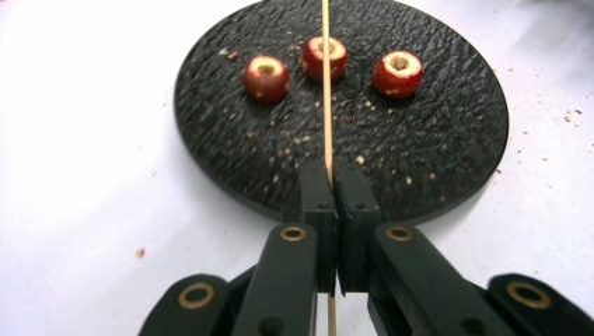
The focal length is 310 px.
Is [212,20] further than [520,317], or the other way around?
[212,20]

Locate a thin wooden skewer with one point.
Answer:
(327, 90)

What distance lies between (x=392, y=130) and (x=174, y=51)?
0.596 ft

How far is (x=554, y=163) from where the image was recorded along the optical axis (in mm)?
192

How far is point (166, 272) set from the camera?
0.153 m

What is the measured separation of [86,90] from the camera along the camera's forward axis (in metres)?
0.219

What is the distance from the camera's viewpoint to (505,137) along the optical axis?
17.3 centimetres

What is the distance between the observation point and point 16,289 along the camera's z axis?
14.7 centimetres

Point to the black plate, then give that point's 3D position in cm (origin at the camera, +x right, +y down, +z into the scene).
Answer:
[434, 161], at (7.8, -0.4, 17.3)

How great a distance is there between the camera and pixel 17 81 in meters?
0.223

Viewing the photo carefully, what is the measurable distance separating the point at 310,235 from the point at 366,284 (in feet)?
0.074

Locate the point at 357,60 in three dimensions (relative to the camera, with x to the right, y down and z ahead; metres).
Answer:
(0.045, -0.080, 0.227)

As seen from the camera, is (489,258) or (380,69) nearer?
(489,258)

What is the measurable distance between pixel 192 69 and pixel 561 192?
24.2cm

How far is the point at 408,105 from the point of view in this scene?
203 mm

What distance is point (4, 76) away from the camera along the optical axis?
225 mm

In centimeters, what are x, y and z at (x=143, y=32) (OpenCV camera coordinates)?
(-13.0, -11.5, 25.6)

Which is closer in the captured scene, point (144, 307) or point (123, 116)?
point (144, 307)

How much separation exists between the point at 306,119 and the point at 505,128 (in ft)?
0.387
